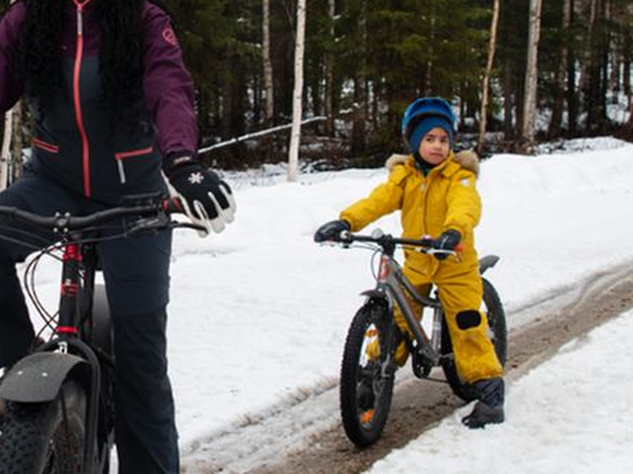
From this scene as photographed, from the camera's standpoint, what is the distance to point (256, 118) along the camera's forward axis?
28763 mm

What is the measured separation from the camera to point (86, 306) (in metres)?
2.64

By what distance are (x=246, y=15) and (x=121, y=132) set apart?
25558 millimetres

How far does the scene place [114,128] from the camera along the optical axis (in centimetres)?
273

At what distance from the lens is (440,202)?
5.01 metres

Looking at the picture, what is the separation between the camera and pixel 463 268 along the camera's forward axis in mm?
5031

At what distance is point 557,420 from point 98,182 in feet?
9.99

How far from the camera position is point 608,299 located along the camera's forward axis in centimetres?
767

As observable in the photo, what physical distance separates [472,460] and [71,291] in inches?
93.2

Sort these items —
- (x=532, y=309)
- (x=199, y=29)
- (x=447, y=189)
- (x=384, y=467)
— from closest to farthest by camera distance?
(x=384, y=467) < (x=447, y=189) < (x=532, y=309) < (x=199, y=29)

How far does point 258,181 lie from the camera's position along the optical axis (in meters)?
22.3

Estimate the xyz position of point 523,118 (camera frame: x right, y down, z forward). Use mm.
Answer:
(5430, -3169, 24904)

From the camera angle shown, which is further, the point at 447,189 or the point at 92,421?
the point at 447,189

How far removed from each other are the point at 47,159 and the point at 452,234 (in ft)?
7.34

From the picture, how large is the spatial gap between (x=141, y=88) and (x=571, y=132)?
30.7 m

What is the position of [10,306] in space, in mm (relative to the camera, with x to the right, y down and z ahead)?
(-962, 219, 2711)

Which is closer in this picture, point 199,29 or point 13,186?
point 13,186

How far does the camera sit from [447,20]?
838 inches

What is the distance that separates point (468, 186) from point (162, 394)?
8.54 ft

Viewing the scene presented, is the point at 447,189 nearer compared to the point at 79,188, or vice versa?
the point at 79,188

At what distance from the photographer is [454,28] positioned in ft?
70.6

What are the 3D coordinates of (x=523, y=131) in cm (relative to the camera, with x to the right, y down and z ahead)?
(535, -279, 2453)

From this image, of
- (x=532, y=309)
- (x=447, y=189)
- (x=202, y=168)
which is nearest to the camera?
(x=202, y=168)
